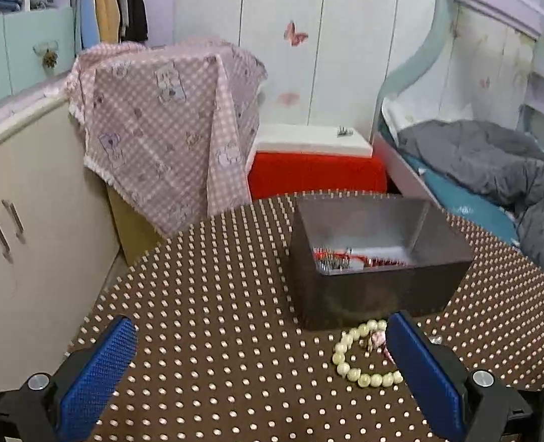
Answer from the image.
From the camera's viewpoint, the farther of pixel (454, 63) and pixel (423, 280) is pixel (454, 63).
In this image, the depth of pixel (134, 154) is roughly 89.6 centimeters.
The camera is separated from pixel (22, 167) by 54.8 centimeters.
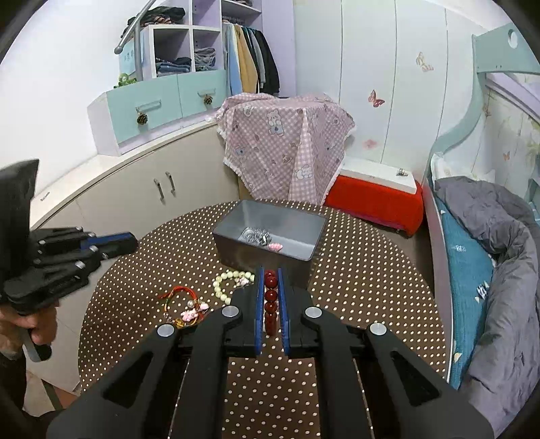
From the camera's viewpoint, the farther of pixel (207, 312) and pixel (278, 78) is pixel (278, 78).
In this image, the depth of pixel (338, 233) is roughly 36.1 centimeters.
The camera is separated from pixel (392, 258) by 30.5 centimeters.
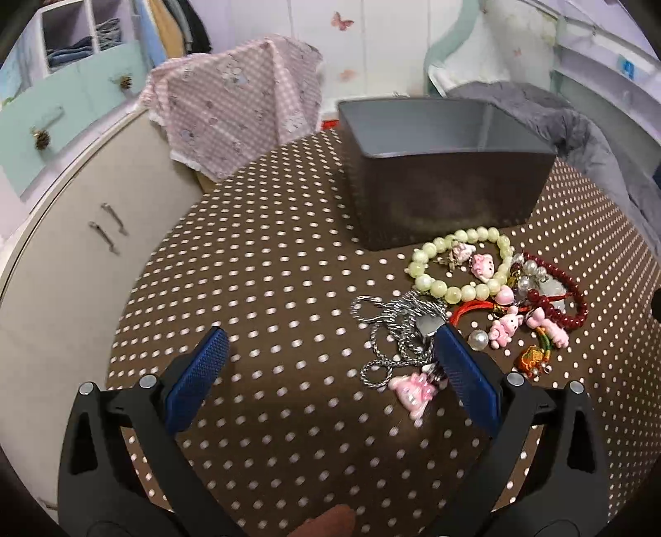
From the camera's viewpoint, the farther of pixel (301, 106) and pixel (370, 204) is pixel (301, 106).
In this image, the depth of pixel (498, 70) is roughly 107.4 centimeters.
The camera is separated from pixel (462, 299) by 12.4 centimeters.
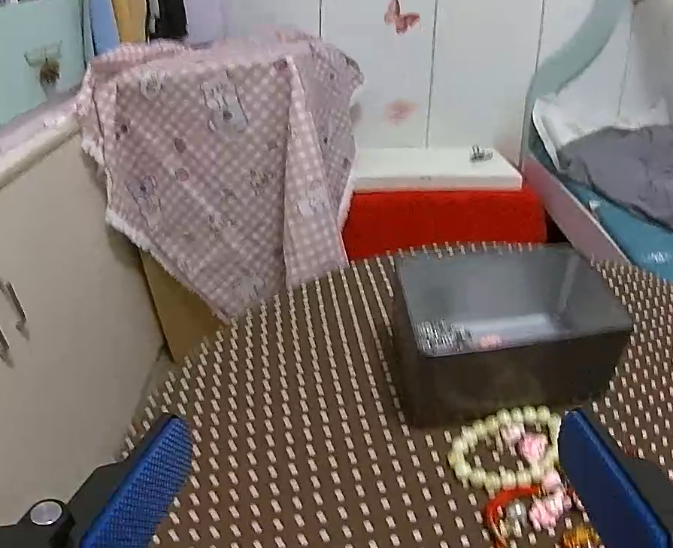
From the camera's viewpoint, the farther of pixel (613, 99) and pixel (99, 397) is pixel (613, 99).
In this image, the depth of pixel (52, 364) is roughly 72.9 centimeters.
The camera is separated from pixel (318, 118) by 112.4 centimeters.
